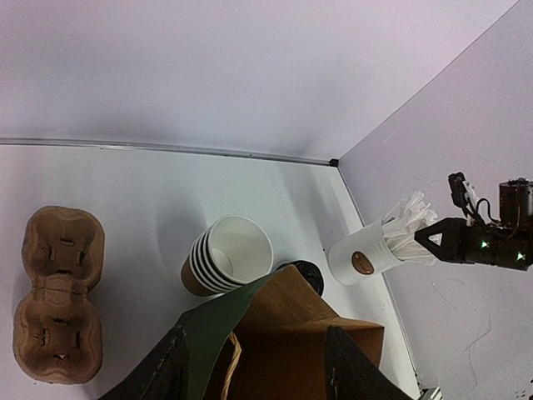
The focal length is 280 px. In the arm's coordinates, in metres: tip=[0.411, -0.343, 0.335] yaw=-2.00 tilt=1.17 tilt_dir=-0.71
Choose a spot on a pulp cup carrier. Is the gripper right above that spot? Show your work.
Pulp cup carrier: at (58, 292)
Spot straight below the gripper: (126, 356)
Error right in the image ≈ -0.101 m
Error up in the image ≈ 0.050 m
Image right, in the arm's axes = (cos(yaw), sin(yaw)) = (cos(-2.00), sin(-2.00)) = (-0.416, -0.909)
Image up, in the arm's axes = (-sin(yaw), cos(yaw)) = (0.909, -0.416)
Move = error right × image right + error up × image up = -0.101 × (-0.416, -0.909) + 0.050 × (0.909, -0.416) = (0.087, 0.071) m
New position = tip + move = (0.411, -0.343) + (0.087, 0.071) = (0.498, -0.272) m
Distance to move = √(0.087² + 0.071²) = 0.112 m
Lined up (within 0.02 m)? 0.112 ≥ 0.02, so no
